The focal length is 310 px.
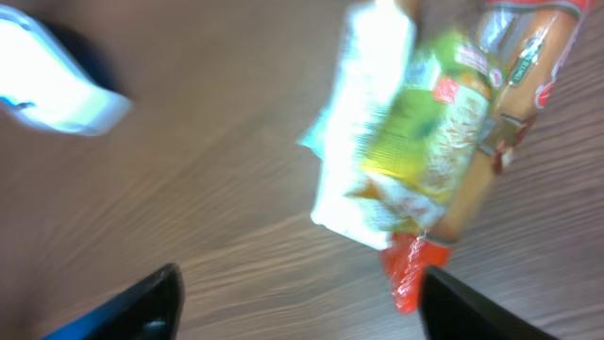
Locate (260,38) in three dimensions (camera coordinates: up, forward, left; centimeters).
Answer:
(14.6, 34.2, 4.3)

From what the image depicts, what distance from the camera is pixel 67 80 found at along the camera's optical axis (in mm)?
349

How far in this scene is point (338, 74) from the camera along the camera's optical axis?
0.317 meters

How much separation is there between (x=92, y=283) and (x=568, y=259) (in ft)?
1.946

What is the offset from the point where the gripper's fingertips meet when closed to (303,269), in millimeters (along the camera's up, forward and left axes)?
(-80, 253, -5)

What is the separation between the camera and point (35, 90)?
360mm

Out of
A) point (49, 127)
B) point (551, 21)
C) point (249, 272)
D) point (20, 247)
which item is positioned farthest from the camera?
point (20, 247)

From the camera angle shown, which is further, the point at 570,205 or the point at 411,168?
the point at 570,205

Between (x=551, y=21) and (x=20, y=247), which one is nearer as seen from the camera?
(x=551, y=21)

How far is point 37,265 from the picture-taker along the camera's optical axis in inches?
19.87

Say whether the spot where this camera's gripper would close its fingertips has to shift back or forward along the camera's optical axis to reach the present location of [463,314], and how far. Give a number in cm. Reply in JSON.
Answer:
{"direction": "back", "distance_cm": 2.5}

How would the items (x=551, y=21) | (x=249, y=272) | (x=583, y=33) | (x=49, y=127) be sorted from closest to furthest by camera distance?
(x=551, y=21)
(x=583, y=33)
(x=249, y=272)
(x=49, y=127)

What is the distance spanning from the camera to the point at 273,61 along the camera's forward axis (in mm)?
340

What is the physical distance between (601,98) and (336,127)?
0.216 metres

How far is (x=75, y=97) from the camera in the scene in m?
0.356

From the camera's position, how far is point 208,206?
384 mm

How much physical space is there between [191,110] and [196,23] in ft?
0.342

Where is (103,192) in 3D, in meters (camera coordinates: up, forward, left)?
(-0.034, 0.442, 0.285)

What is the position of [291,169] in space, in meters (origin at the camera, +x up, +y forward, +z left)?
(-0.001, 0.343, 0.009)

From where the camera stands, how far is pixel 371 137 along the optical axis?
0.850 ft

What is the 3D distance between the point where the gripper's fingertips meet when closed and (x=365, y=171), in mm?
183

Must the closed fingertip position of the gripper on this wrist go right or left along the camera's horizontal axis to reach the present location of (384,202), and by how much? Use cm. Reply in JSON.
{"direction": "right", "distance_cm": 7.1}

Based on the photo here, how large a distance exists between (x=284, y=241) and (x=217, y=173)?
0.381 ft

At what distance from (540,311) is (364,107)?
0.244 m

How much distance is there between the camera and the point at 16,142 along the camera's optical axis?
498 millimetres

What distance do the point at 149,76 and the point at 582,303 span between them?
51.9 cm
